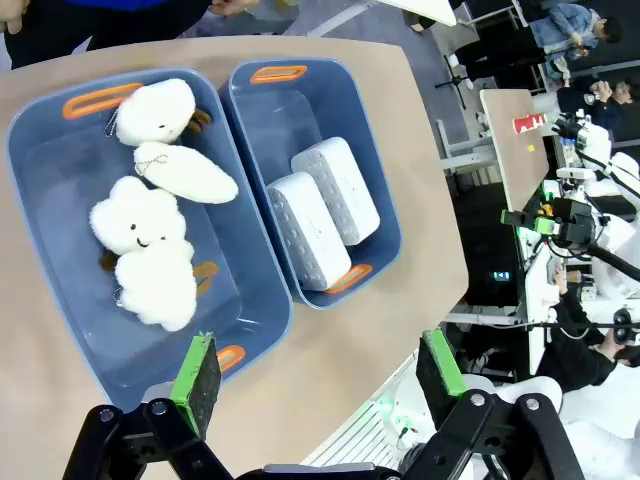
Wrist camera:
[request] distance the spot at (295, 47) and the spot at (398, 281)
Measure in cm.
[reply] Around 37.5 centimeters
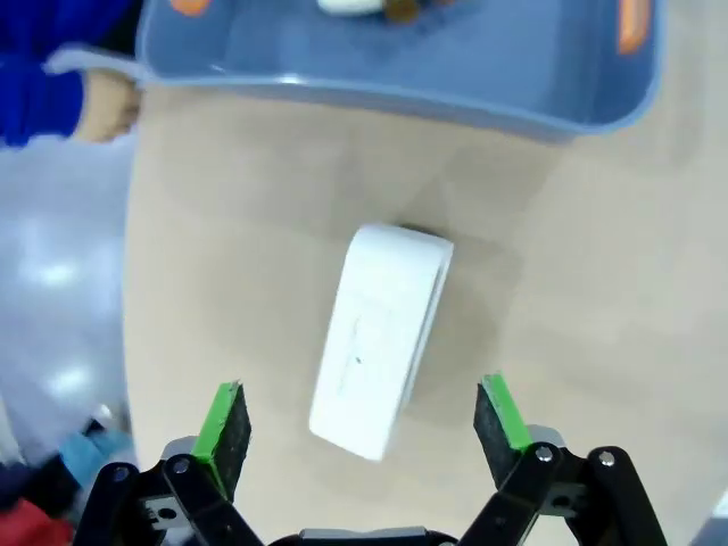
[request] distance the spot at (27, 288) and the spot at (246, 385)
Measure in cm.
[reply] Around 208.5 centimeters
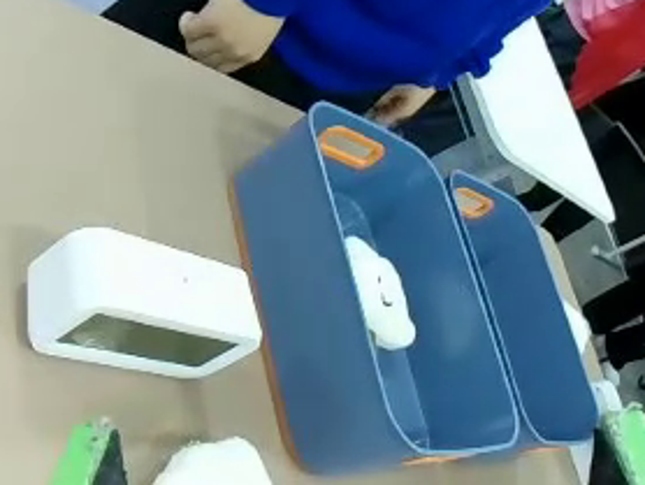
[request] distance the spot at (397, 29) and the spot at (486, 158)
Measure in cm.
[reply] Around 71.5 centimeters
